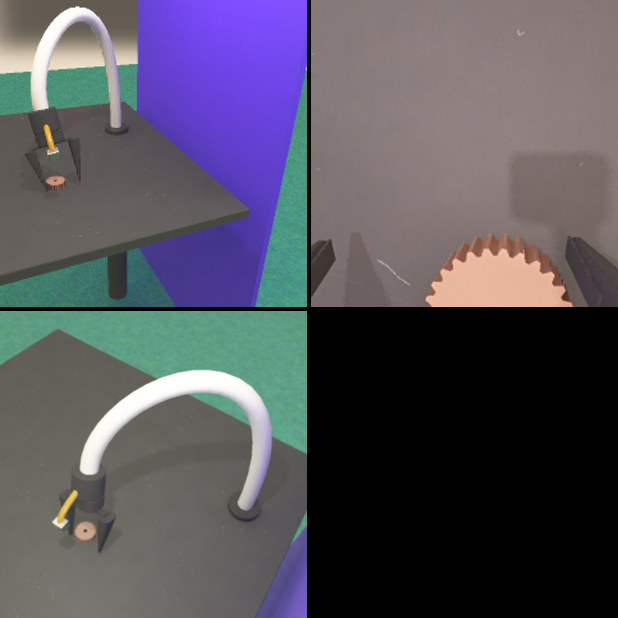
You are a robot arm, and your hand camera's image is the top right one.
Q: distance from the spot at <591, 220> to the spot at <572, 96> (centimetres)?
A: Around 4.8 cm.
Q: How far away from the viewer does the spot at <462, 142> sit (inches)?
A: The camera is 4.7 in from the spot at <462, 142>.
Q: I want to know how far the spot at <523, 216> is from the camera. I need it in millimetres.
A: The spot at <523, 216> sits about 114 mm away.
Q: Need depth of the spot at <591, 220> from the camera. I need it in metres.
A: About 0.110 m.
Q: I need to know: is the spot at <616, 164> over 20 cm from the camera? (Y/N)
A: N
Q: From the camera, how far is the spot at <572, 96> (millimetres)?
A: I'd say 111 mm.
